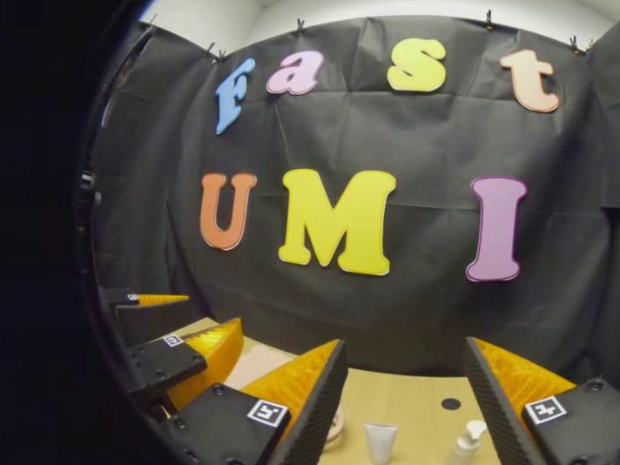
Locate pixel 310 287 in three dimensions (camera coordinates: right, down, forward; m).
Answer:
(-0.005, 0.192, 0.838)

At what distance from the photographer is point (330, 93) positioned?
0.838 metres

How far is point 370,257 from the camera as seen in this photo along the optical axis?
74.9cm

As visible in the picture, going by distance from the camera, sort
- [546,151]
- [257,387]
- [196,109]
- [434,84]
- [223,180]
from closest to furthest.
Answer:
[257,387] < [546,151] < [434,84] < [223,180] < [196,109]

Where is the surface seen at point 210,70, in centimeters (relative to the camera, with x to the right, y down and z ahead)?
(-66.5, -96.1, 121.7)

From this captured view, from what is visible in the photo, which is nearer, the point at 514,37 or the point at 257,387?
the point at 257,387

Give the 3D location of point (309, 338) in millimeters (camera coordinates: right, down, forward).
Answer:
(-25, 393, 857)

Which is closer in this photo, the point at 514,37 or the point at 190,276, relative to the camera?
the point at 514,37

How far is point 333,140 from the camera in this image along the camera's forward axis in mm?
816

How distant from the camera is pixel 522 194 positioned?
55.2 centimetres

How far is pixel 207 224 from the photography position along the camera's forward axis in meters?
1.098

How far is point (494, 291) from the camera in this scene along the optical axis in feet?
1.977

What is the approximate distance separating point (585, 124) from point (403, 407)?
1.161 metres

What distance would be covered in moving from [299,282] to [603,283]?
3.288 feet

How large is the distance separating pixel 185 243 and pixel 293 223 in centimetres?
63.3

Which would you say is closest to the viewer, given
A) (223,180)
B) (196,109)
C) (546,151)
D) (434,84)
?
(546,151)

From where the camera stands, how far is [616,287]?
0.418m

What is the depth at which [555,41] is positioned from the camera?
46.4 centimetres

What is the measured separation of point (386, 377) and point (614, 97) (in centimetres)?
133.1

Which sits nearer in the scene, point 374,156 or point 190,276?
point 374,156

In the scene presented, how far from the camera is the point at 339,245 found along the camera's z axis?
0.799 metres

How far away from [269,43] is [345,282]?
4.125ft

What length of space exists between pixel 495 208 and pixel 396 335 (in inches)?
19.72
